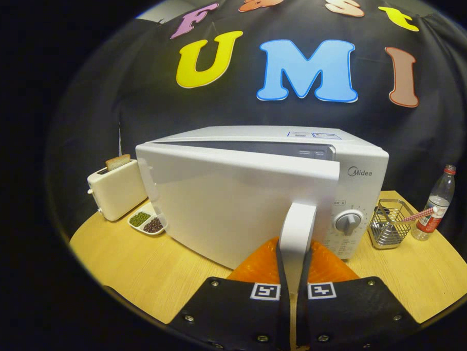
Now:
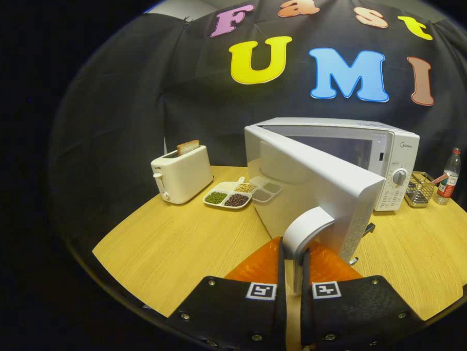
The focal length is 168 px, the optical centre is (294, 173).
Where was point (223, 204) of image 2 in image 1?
[142, 228]
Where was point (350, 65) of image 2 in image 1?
[308, 58]
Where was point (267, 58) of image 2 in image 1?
[212, 57]
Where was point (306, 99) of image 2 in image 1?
[252, 102]
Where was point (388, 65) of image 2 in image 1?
[359, 56]
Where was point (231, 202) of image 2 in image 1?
[150, 226]
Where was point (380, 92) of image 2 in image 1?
[346, 90]
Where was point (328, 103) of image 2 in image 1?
[277, 106]
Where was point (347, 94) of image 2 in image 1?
[301, 93]
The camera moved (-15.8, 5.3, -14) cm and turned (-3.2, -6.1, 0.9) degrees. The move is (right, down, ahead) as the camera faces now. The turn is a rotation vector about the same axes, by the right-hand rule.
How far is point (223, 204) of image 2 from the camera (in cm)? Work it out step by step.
Match in image 1: (142, 228)
Lens distortion: too large to triangulate
Depth: about 47.9 cm
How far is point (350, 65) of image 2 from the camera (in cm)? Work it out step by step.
Match in image 1: (308, 58)
Lens distortion: too large to triangulate
Depth: about 56.6 cm
